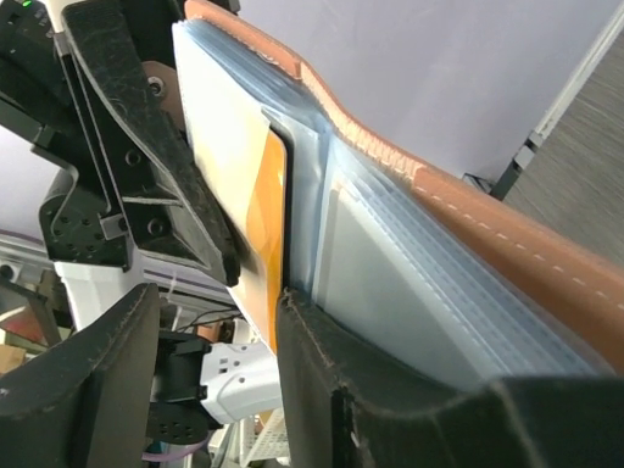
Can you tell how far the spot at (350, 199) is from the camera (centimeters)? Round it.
Roughly 10 centimeters
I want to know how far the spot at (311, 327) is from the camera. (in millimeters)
Roughly 107 millimeters
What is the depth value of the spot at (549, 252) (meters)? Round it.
Roughly 0.09 meters
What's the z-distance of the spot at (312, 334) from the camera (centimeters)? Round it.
Roughly 10 centimeters
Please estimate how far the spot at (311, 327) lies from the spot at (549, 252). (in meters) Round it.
Roughly 0.04 meters
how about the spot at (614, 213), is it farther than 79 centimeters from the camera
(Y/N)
N
